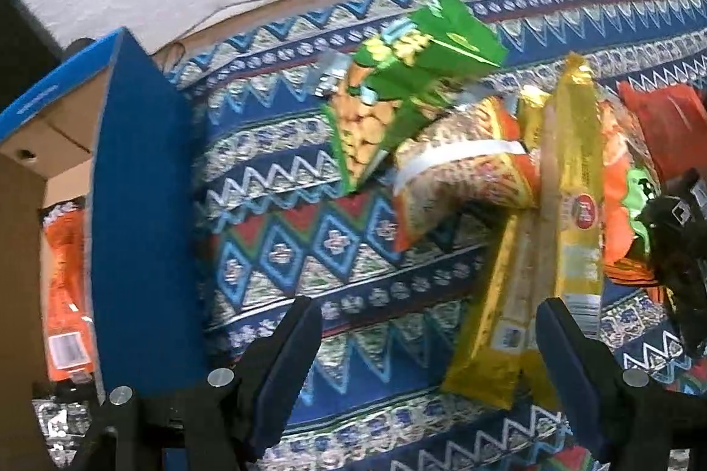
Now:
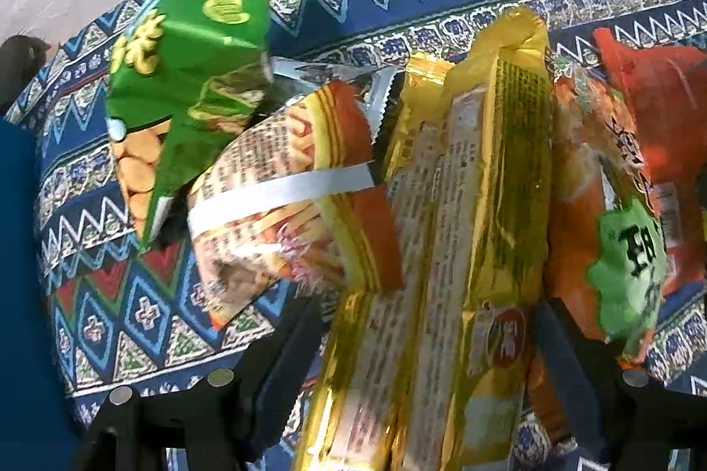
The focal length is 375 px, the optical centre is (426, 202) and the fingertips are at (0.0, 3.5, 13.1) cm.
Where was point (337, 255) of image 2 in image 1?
[514, 183]
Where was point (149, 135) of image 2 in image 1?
[387, 106]
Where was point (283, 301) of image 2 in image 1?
[450, 233]
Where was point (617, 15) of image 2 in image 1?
[641, 68]
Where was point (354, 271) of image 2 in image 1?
[522, 192]
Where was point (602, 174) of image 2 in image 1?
[628, 150]
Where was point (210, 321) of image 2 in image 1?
[392, 247]
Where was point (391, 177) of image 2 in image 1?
[531, 150]
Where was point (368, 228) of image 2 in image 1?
[525, 173]
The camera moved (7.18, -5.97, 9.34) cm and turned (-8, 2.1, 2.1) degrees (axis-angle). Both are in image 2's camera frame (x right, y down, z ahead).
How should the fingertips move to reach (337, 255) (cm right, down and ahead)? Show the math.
Same point in image 1: (514, 183)
Lens distortion: small
Without the rotation = (514, 183) rotated by (8, -2.1, -2.1) degrees = (499, 127)
Shift in x = 499 - 337 = 162 px
Pixels from centre = 499 - 426 = 73 px
Depth = (focal length · move right - pixels from centre · move ahead) / shift = (375 · 7.18 - 73 · 9.34) / 162 = (2692.5 - 681.82) / 162 = 2010.68 / 162 = 12.4 cm
Right of the camera = (x - centre x) · depth / focal length = (337 - 426) · 12.4 / 375 = -2.9 cm
Down from the camera = (y - centre y) · depth / focal length = (255 - 202) · 12.4 / 375 = 1.8 cm
From the fingertips = (right, down, depth) - fingertips = (-2.9, 1.8, 12.4) - (0.0, 3.5, 13.1) = (-2.9, -1.7, -0.7) cm
Is that point where the fingertips would close? maybe
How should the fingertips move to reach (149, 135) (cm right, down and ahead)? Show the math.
Same point in image 1: (387, 106)
Lens distortion: too large to triangulate
Depth ≈ 11.1 cm
Right of the camera ≈ -10.4 cm
Down from the camera ≈ -2.5 cm
From the fingertips = (right, down, depth) - fingertips = (-10.4, -2.5, 11.1) - (0.0, 3.5, 13.1) = (-10.4, -6.0, -2.0) cm
Is that point where the fingertips would close? no
